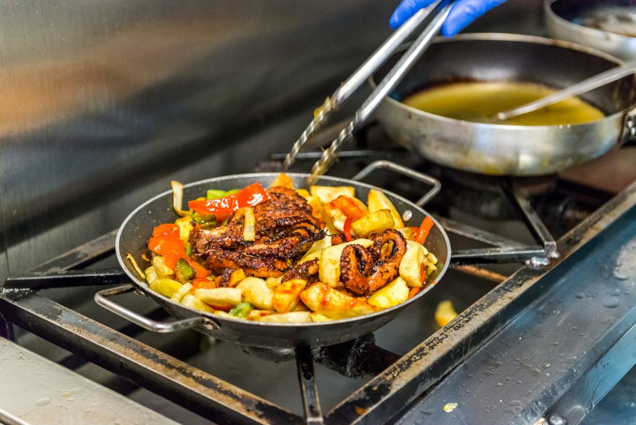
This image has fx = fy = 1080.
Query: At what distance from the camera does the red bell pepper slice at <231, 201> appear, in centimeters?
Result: ~99.2 centimeters
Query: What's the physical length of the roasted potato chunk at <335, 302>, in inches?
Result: ~2.4 inches
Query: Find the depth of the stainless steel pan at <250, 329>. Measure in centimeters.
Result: ~83.0 centimeters
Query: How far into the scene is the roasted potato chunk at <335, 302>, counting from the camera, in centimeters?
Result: ~85.8 centimeters
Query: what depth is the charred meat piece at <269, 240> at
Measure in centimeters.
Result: ~94.0 centimeters
